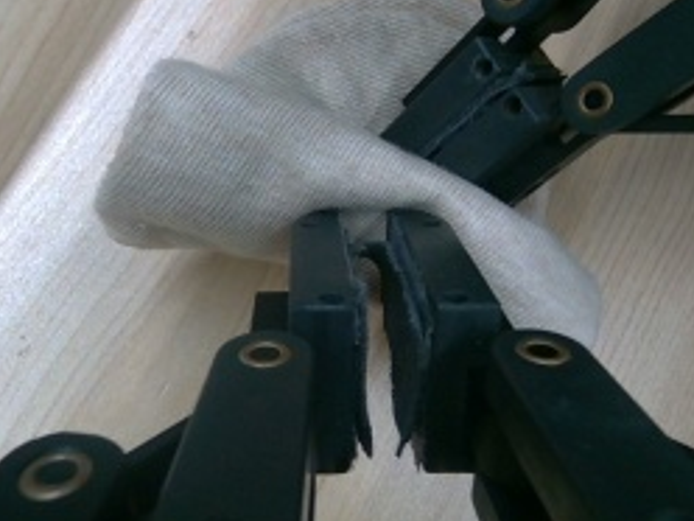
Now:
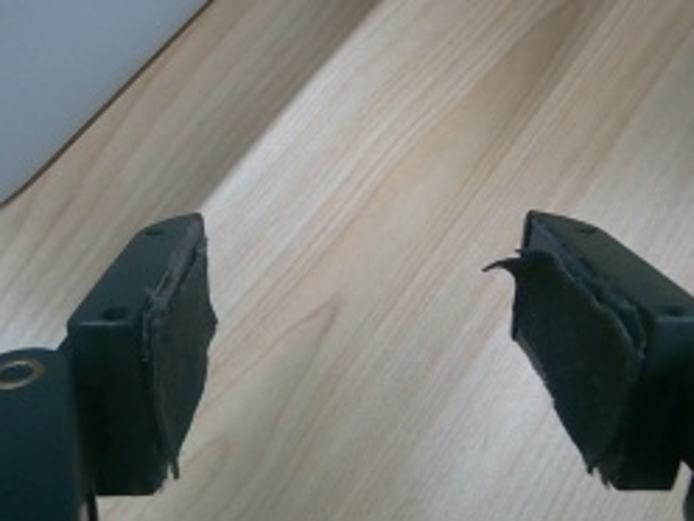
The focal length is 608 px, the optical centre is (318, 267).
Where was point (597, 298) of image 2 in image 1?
on the gripper
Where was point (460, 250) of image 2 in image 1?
out of view
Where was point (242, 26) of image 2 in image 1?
out of view
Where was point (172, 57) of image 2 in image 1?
out of view
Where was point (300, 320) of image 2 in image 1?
out of view
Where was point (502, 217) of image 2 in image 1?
hidden
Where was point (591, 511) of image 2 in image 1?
out of view
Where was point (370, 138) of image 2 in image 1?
[40, 368]
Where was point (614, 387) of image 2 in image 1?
on the gripper
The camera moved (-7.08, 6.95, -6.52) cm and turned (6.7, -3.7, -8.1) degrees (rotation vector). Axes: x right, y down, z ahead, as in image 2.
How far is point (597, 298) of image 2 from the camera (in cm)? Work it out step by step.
Match in image 1: it moves with the camera, so can't triangulate
Estimated depth ≈ 8.4 cm
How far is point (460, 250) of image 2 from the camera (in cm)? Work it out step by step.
Match in image 1: out of view, so can't triangulate
Estimated depth ≈ 18.4 cm
